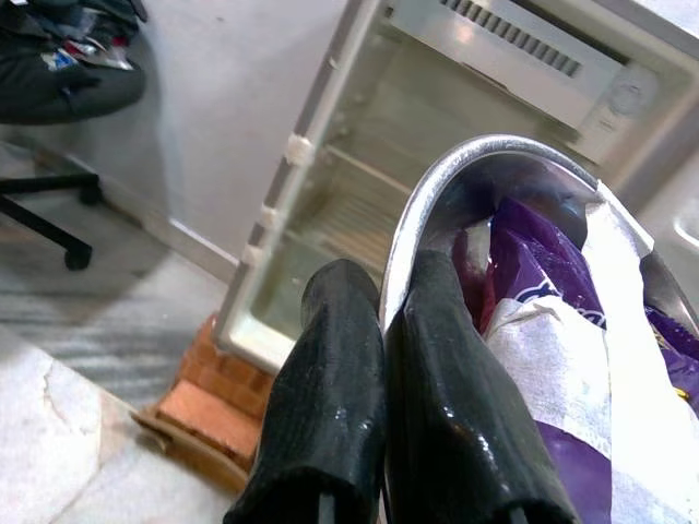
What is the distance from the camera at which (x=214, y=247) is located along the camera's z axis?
4.238 feet

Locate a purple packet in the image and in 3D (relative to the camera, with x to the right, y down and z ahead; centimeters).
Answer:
(546, 253), at (5.5, -0.1, 12.2)

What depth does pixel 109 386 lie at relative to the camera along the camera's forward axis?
924 millimetres

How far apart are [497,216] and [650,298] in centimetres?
8.3

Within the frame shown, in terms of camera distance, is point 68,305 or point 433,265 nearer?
point 433,265

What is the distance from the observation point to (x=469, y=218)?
0.452 ft

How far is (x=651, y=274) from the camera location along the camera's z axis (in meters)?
0.168

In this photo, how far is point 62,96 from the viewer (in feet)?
2.817

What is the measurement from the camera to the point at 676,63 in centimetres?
51.5

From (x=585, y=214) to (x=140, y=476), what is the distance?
0.924 m

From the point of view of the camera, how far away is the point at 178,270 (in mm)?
1271

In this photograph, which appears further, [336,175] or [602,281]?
[336,175]

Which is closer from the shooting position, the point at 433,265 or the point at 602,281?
the point at 433,265

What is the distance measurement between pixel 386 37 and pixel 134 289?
35.03 inches

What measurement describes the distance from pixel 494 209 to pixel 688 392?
0.081 meters

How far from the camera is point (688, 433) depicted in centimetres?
10.9

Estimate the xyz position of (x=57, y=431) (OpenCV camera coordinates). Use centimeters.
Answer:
(-54.5, 32.4, 82.8)

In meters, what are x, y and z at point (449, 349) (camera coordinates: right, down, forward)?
(0.015, 0.013, 0.065)
